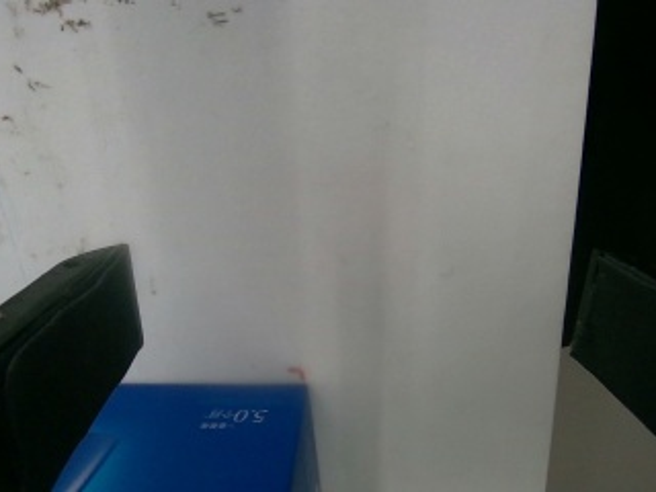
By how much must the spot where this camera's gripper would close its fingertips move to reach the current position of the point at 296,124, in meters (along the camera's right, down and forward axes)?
(-0.021, -0.066, 0.099)

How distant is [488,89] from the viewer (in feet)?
0.668

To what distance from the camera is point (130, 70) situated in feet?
0.683

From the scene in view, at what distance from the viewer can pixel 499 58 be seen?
0.199m

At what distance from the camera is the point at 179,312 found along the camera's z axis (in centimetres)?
24.9

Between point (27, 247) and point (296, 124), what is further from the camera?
point (27, 247)

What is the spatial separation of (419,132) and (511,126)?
0.042 meters

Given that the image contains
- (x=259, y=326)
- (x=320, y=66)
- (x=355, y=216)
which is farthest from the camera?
(x=259, y=326)

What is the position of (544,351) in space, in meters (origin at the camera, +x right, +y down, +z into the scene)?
(0.117, 0.057, 0.245)

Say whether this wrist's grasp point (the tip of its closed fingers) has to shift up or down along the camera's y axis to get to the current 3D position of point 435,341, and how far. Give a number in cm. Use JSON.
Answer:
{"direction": "down", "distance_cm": 4.5}

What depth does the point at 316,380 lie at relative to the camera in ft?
0.850

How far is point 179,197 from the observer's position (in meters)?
0.227

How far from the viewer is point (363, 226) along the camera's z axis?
22.7cm

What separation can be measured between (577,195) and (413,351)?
0.115 metres

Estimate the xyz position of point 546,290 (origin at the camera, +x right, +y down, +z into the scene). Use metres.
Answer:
(0.113, 0.023, 0.234)

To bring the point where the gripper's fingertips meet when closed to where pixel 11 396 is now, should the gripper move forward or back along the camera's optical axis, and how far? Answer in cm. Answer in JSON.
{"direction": "back", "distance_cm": 5.8}

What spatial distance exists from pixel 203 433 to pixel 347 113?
17.4 cm

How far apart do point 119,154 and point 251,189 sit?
0.069 meters

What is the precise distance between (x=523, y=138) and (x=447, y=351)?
11.8 cm

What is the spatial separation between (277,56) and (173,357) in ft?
0.581

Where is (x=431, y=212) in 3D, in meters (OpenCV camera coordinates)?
(0.051, -0.017, 0.223)

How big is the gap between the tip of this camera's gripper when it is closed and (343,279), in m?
0.124

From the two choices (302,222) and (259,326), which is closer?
(302,222)

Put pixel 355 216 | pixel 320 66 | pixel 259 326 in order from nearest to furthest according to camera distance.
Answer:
pixel 320 66 < pixel 355 216 < pixel 259 326

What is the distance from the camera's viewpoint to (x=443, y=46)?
0.652 ft

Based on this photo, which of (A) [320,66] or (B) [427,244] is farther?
(B) [427,244]

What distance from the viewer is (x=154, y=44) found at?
0.669ft
